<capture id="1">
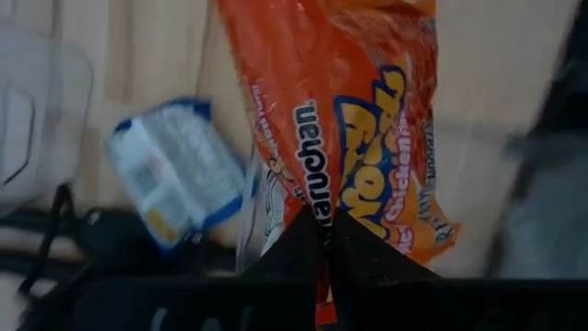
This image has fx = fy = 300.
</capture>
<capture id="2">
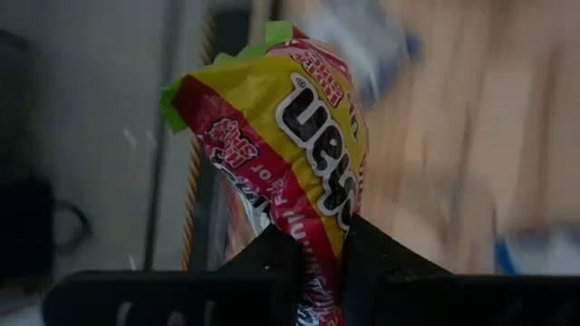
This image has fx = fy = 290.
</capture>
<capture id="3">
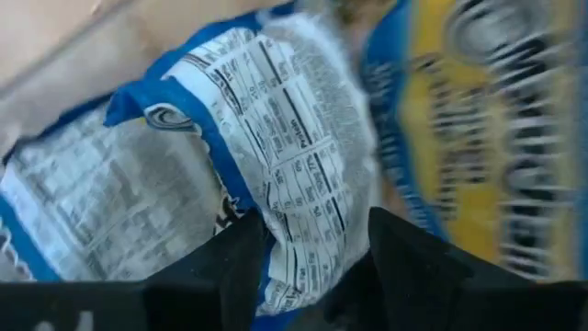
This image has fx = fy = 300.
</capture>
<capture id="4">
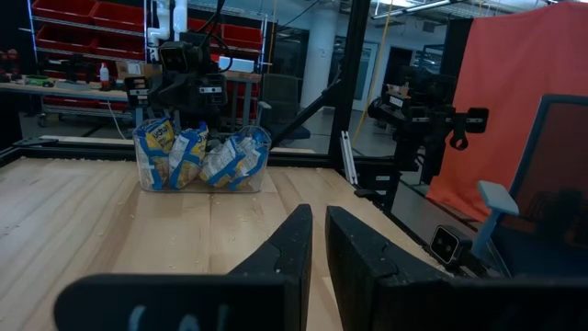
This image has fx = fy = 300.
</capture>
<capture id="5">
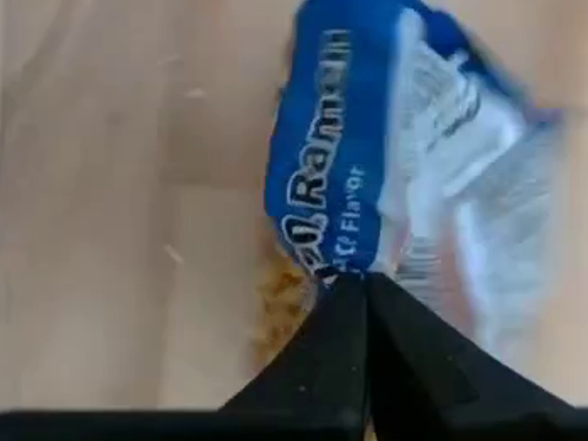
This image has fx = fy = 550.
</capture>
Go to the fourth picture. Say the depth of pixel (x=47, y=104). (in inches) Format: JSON {"answer_in": 138.0}
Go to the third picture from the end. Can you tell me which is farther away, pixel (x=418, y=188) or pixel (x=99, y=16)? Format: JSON {"answer": "pixel (x=99, y=16)"}
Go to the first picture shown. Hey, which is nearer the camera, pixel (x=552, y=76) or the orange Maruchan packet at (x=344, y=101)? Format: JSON {"answer": "orange Maruchan packet at (x=344, y=101)"}
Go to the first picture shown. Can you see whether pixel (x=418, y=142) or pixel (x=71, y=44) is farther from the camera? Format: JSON {"answer": "pixel (x=71, y=44)"}
